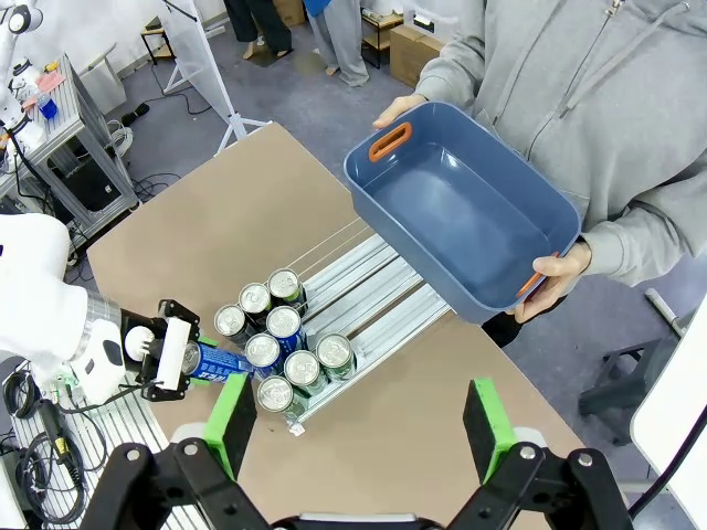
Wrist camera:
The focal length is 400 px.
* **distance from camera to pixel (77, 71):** 2.257 m
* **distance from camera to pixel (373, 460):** 0.621 m
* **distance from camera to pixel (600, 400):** 1.298 m
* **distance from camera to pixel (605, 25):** 0.337 m
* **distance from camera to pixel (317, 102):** 2.220 m
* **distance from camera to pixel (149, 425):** 0.784 m
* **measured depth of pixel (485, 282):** 0.531 m
